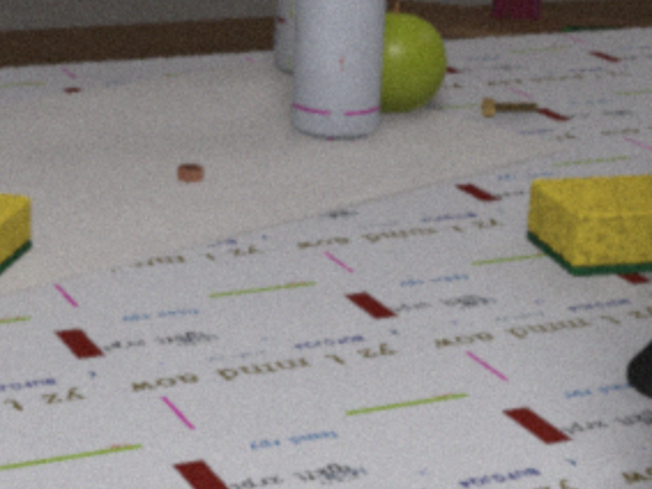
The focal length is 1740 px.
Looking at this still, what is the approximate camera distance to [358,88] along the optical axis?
1270mm

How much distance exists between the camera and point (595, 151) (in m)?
1.301

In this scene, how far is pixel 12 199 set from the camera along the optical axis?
1.006 metres

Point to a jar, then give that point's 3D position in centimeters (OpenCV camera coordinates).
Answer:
[339, 38], at (1.0, -14.8, 125.5)

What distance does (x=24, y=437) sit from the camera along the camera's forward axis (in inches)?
30.89
